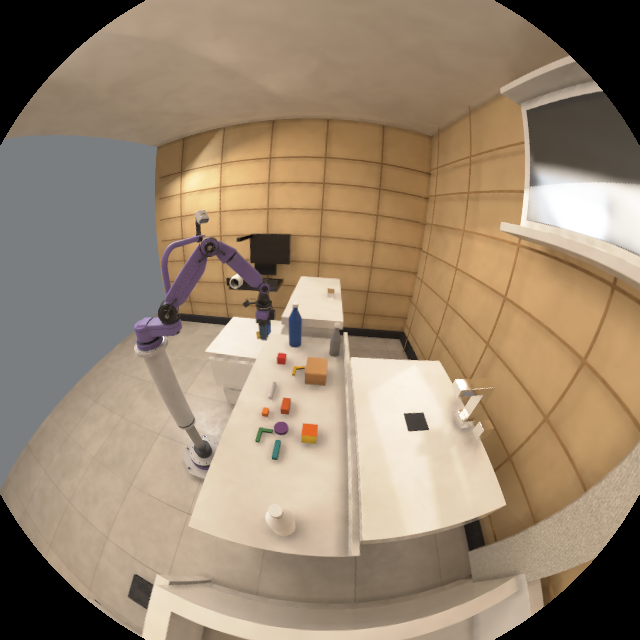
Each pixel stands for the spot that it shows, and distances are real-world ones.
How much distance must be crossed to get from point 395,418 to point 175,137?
11.307ft

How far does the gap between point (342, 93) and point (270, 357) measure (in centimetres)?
210.1

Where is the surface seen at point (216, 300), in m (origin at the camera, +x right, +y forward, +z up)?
(-1.395, 2.730, 0.263)

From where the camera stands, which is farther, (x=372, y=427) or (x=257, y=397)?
(x=257, y=397)

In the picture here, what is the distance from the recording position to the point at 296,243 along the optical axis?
2350mm

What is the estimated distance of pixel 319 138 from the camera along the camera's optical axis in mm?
1778

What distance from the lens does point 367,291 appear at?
254.7 cm

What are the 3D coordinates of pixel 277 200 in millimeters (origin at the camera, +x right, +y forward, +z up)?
(-465, 2130, 1308)

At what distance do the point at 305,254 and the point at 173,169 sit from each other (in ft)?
7.046

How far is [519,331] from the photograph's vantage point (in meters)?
0.839

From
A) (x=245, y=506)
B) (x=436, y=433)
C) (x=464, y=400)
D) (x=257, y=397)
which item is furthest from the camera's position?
(x=464, y=400)

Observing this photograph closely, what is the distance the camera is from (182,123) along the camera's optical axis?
1.323 meters

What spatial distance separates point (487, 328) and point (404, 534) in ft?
4.230

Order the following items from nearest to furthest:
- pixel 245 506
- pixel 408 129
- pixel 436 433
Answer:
pixel 245 506 < pixel 436 433 < pixel 408 129

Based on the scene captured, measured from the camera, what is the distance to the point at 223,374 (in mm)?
1540

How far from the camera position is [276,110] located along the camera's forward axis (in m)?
1.446

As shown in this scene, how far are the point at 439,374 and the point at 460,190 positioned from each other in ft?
5.115

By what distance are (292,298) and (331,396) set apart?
768mm

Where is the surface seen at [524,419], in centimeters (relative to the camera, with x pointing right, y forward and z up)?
(103.9, 68.5, -50.6)

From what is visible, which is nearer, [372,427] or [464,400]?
[372,427]

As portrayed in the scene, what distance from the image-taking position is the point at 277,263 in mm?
2357

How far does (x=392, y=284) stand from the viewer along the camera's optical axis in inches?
98.45

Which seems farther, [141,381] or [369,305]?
[369,305]
